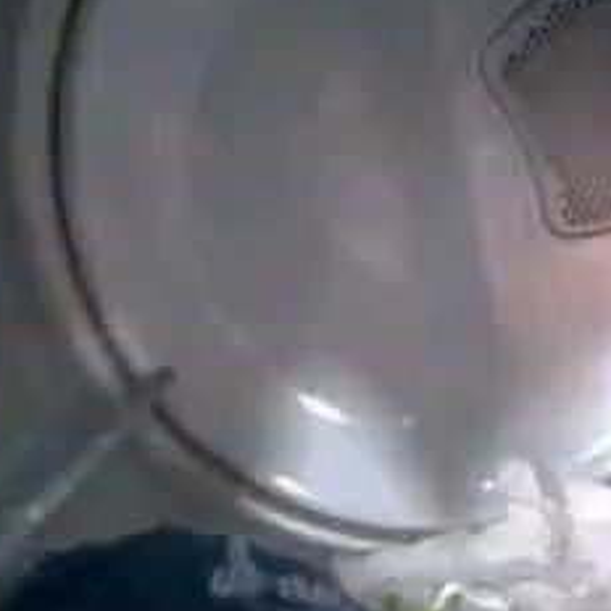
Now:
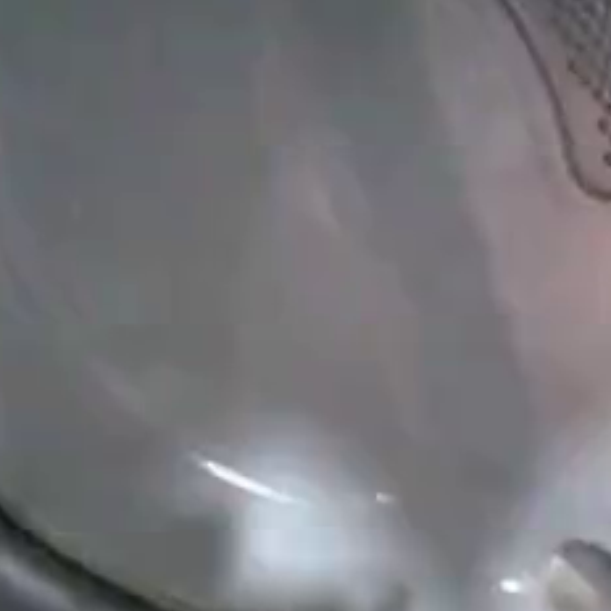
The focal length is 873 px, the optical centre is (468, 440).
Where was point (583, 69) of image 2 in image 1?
[553, 161]
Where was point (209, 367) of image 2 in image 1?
[302, 322]
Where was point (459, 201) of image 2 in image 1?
[472, 231]
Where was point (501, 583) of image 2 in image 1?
[480, 482]
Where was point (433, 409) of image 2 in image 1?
[443, 362]
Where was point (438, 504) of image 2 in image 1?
[441, 425]
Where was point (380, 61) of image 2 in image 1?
[433, 143]
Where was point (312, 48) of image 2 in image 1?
[393, 132]
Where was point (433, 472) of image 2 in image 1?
[439, 404]
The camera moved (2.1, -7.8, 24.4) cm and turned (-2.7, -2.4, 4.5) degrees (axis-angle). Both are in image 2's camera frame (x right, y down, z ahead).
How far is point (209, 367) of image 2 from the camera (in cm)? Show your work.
Match in image 1: (302, 322)
Lens distortion: small
Without the rotation = (302, 322) rotated by (2.7, 2.4, -4.5) degrees = (328, 293)
Shift in x = 328 − 209 = 119 px
Pixels from centre = 328 − 468 = -140 px
Depth = (focal length × move right − pixels from centre × move ahead) / shift = (873 × 2.1 − (-140) × 24.4) / 119 = (1833.3 − (-3416)) / 119 = 5249.3 / 119 = 44.1 cm
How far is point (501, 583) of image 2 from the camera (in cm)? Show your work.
Match in image 1: (480, 482)
Lens distortion: small
Without the rotation = (480, 482) rotated by (2.7, 2.4, -4.5) degrees = (518, 438)
Shift in y = 438 − 583 = -145 px
Pixels from centre = 438 − 440 = -2 px
Depth = (focal length × move down − pixels from centre × move ahead) / shift = (873 × (-7.8) − (-2) × 24.4) / (-145) = (-6809.4 − (-48.8)) / (-145) = -6760.6 / (-145) = 46.6 cm
